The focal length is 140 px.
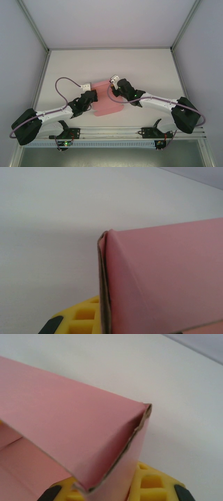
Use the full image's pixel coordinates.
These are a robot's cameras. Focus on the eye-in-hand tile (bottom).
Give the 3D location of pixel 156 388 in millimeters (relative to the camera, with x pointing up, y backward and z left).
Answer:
(66, -311, -102)

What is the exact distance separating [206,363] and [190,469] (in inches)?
12.30

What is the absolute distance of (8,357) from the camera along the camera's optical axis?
316 mm

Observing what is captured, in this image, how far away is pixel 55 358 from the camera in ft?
1.079

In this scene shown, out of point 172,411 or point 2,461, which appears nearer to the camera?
point 2,461

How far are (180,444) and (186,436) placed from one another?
0.024m

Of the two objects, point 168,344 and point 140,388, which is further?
point 168,344

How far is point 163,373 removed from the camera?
341 mm

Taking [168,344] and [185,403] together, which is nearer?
[185,403]

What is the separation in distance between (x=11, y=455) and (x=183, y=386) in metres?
0.369

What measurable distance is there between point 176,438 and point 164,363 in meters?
0.213

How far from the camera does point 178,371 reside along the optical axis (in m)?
0.350

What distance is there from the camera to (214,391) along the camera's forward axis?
0.326 meters

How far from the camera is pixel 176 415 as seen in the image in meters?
0.278

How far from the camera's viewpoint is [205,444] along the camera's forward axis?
25.1cm

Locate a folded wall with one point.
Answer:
(69,424)

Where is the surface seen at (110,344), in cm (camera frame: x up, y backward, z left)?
(20.4, -38.0, 0.5)

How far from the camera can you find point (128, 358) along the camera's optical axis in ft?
1.170
